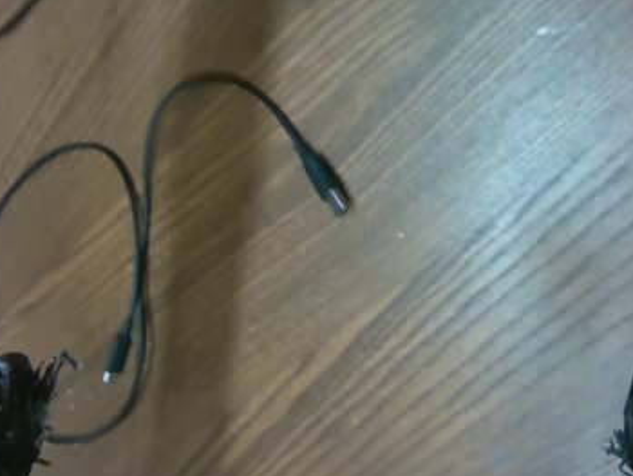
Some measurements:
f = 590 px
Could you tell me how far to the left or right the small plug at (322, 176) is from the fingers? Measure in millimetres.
left 13 mm
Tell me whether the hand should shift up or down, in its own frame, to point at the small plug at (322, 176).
down
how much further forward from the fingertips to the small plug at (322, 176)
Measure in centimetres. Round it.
23 cm
